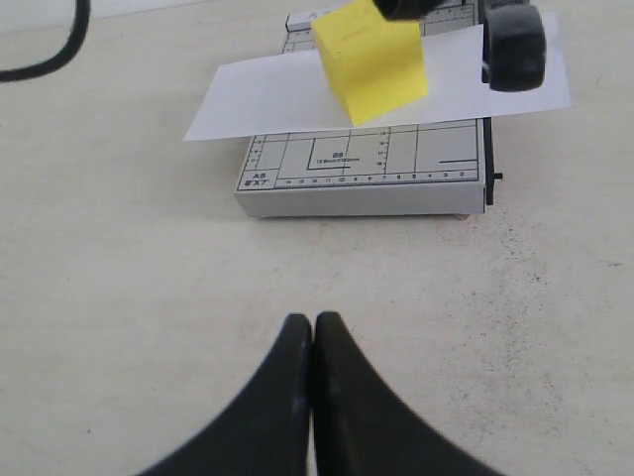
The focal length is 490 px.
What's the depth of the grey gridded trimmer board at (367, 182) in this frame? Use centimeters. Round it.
Roughly 34 centimetres from the viewpoint.
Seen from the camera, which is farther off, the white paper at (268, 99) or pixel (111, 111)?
The farther one is pixel (111, 111).
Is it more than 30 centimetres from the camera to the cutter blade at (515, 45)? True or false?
False
